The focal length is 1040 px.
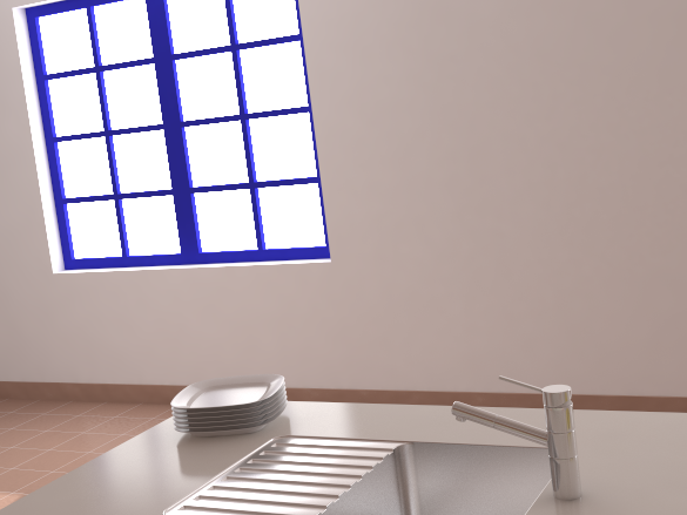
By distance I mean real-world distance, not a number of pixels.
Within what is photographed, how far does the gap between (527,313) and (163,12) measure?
232 centimetres

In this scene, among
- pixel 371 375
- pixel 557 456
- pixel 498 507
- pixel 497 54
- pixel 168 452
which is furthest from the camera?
pixel 371 375

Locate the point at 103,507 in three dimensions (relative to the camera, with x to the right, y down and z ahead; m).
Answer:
(-0.42, 0.43, 1.83)

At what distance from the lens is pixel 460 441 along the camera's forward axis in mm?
1938

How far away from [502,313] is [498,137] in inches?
30.0

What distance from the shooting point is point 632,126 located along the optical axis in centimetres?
411

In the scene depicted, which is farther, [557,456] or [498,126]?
[498,126]

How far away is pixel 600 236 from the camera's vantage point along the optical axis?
4.26m

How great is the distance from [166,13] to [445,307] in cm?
202

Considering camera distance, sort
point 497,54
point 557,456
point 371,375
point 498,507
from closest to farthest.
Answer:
point 557,456, point 498,507, point 497,54, point 371,375

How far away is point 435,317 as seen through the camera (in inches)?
184

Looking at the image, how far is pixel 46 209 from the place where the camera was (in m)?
5.62

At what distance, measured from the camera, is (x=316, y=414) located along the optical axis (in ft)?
7.26

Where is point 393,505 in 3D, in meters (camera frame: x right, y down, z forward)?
(0.09, 0.46, 1.95)

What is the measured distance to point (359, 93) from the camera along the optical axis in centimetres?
462

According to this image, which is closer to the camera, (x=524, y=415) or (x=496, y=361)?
(x=524, y=415)

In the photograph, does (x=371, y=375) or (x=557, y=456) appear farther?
(x=371, y=375)

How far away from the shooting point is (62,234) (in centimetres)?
569

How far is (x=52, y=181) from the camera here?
565 cm

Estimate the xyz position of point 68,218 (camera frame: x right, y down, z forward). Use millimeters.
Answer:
(-1503, -213, 5688)

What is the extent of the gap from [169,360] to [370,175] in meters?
1.54

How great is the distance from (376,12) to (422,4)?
0.22 meters

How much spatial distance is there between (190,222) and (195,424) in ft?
10.5
